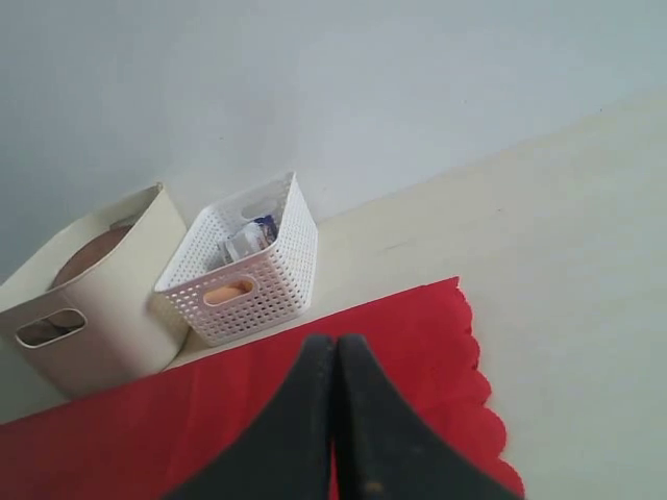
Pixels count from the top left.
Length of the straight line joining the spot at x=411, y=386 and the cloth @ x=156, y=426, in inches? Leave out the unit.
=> 9.6
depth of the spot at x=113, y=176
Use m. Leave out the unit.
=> 0.703
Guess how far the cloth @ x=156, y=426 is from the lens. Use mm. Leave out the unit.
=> 471
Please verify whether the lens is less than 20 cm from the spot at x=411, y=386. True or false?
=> false
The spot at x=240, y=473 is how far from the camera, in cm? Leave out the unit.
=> 6.6
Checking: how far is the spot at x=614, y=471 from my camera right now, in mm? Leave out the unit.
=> 282
